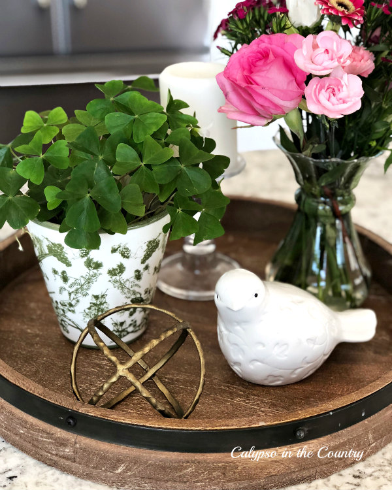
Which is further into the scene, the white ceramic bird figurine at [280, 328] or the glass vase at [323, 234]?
the glass vase
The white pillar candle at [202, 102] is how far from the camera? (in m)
0.881 m
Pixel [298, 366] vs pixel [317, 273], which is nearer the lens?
pixel [298, 366]
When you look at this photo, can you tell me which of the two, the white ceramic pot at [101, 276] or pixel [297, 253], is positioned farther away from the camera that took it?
pixel [297, 253]
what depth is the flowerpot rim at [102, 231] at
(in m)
0.766 m
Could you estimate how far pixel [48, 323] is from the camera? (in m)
0.889 m
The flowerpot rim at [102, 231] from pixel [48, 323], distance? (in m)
0.165 m
